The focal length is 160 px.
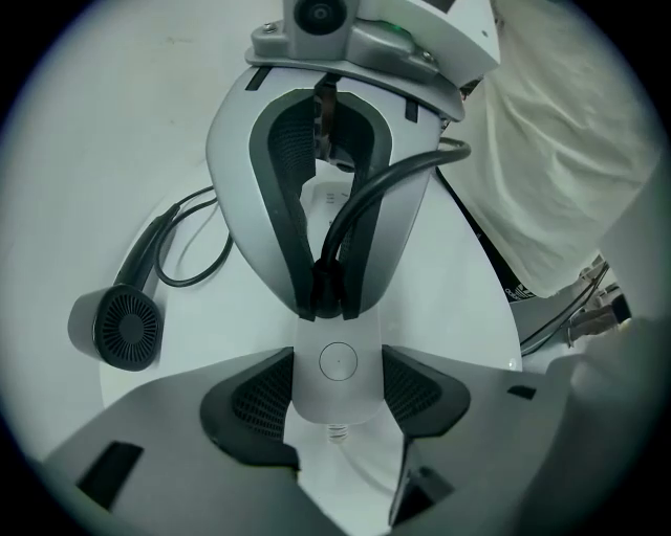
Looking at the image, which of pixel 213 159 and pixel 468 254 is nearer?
pixel 213 159

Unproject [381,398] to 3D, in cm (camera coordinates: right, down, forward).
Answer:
(2.1, 6.1, 6.1)

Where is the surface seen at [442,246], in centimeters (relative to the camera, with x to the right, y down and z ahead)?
(12.8, -2.7, 16.9)

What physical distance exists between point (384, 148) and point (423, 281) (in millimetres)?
133

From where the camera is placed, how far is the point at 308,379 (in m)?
0.061

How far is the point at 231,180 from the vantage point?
0.217 feet

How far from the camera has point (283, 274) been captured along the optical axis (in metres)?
0.077

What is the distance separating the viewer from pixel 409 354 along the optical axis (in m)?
0.059

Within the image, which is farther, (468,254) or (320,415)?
(468,254)

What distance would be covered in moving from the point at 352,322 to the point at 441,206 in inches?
8.82

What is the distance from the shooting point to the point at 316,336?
70 mm

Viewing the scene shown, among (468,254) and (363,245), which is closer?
(363,245)

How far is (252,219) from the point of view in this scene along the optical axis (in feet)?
0.233

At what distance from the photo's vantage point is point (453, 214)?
0.193 meters

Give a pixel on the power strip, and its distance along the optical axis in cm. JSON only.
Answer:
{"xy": [339, 336], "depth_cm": 7.0}

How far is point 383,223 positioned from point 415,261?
0.109 m

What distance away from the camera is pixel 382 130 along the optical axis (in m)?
0.067

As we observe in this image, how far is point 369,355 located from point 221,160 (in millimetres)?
124
